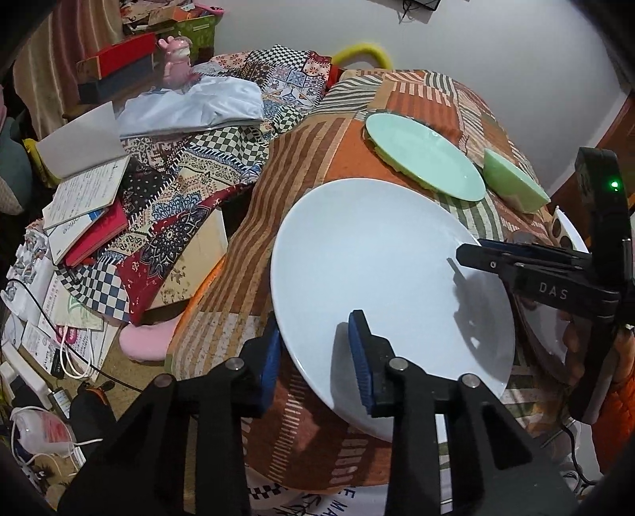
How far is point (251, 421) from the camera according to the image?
10.8 centimetres

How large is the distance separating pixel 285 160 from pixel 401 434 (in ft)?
0.930

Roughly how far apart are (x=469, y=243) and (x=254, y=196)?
0.246 metres

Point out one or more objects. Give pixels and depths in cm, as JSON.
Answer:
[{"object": "folded pale cloth", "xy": [195, 107], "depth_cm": 43.5}, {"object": "patchwork cloth", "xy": [246, 286], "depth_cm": 17.6}, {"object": "white plate", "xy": [381, 286], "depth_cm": 15.2}]

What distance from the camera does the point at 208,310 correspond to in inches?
7.79

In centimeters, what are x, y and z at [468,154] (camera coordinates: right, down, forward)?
(30.0, -20.4, 38.9)

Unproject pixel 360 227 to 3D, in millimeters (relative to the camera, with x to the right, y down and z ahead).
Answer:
(30, -20, 168)

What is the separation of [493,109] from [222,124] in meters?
1.831

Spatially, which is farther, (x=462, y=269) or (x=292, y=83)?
(x=292, y=83)

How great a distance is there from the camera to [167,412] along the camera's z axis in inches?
1.96

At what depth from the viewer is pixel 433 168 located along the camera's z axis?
274 mm

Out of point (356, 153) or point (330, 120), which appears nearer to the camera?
point (356, 153)

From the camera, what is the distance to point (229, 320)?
0.166m

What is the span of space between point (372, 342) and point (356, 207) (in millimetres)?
106

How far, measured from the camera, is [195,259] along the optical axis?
27.4 cm

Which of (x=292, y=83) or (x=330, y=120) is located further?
(x=292, y=83)

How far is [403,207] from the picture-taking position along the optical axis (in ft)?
0.625

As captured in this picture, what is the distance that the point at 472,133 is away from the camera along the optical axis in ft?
1.428
